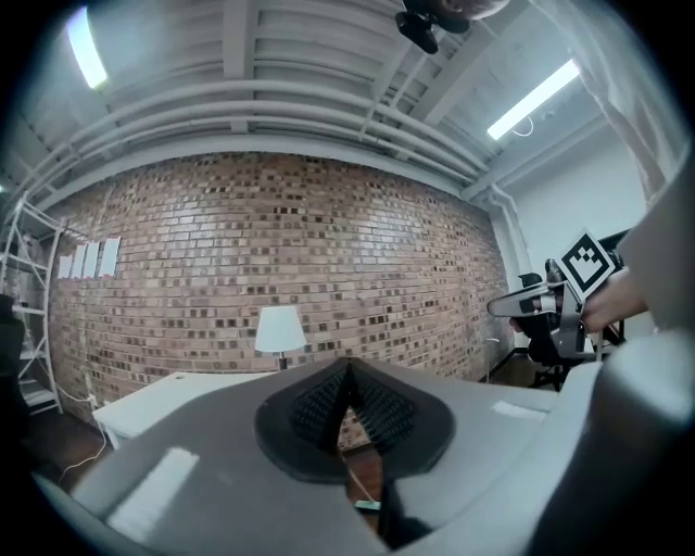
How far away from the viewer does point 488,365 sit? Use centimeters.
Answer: 145.2 cm
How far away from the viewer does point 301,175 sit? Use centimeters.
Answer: 114.6 cm
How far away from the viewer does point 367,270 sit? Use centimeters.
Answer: 115.2 cm
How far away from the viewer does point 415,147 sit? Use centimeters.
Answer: 141.0 cm
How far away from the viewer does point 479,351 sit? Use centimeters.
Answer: 142.7 cm
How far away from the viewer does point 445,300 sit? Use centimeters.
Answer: 136.8 cm
